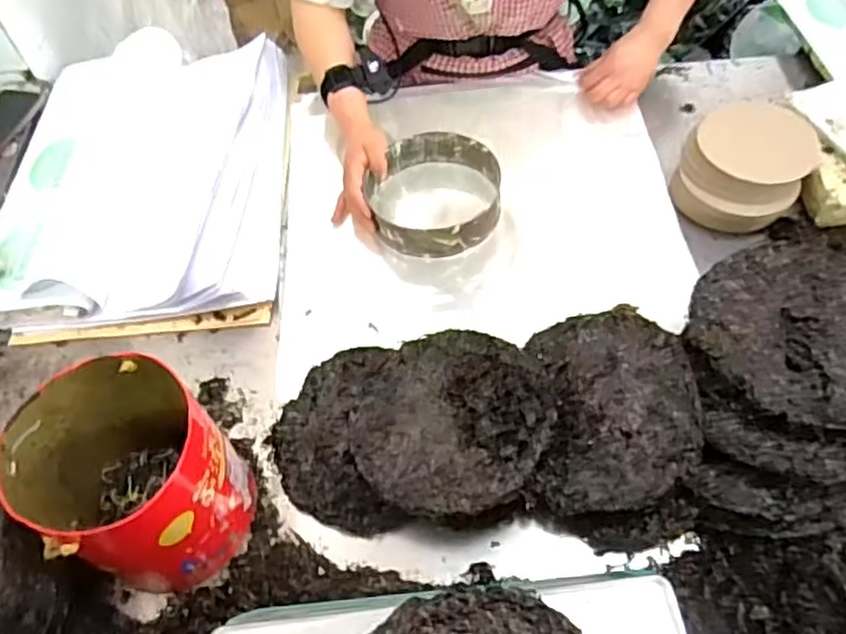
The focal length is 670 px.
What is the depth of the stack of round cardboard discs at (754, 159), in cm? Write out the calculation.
Opposite edges: (675, 167), (816, 167)
Real size ≈ 17.9 cm
Apparent size = 816 - 675 = 141 px
Distance from the camera = focal length * real size / apparent size = 670 * 17.9 / 141 = 85.1 cm
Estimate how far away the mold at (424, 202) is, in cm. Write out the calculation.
Opposite edges: (364, 193), (500, 193)
Real size ≈ 17.9 cm
Apparent size = 500 - 364 = 136 px
Distance from the camera = focal length * real size / apparent size = 670 * 17.9 / 136 = 88.2 cm
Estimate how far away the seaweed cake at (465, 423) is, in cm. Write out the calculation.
Opposite edges: (350, 424), (553, 423)
Real size ≈ 20.0 cm
Apparent size = sqrt((553 - 350)^2 + (424 - 423)^2) = 203 px
Distance from the camera = focal length * real size / apparent size = 670 * 20.0 / 203 = 66.0 cm
